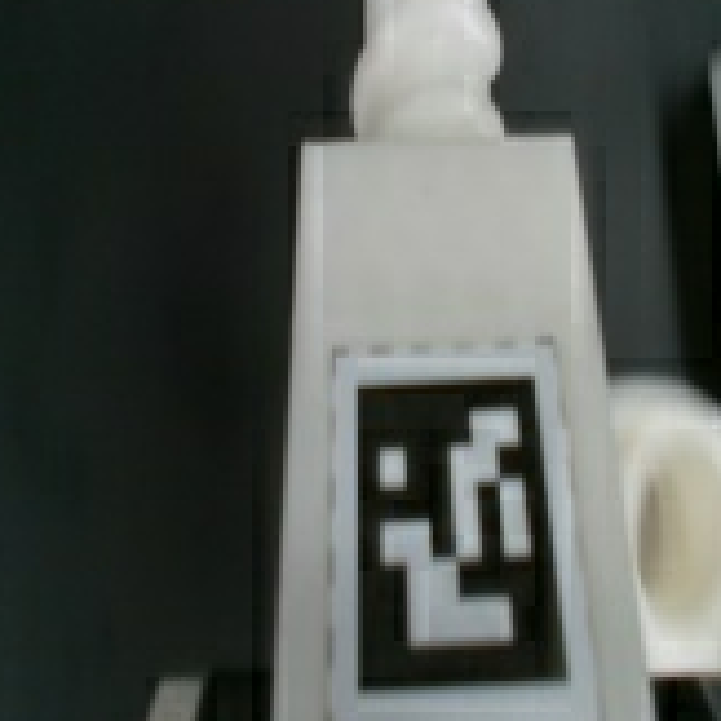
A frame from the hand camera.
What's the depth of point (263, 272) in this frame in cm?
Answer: 16.4 centimeters.
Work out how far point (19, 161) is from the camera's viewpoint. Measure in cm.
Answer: 15.6 centimeters.
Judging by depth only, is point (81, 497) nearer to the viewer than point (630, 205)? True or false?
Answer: True.
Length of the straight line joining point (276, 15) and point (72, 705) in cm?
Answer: 9.8 centimeters.
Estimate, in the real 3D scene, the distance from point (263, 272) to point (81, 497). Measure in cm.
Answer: 4.7 centimeters.
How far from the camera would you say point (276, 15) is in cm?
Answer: 17.0 centimeters.
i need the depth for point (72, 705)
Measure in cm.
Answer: 15.0 centimeters.
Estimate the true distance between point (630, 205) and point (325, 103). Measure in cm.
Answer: 8.3 centimeters.
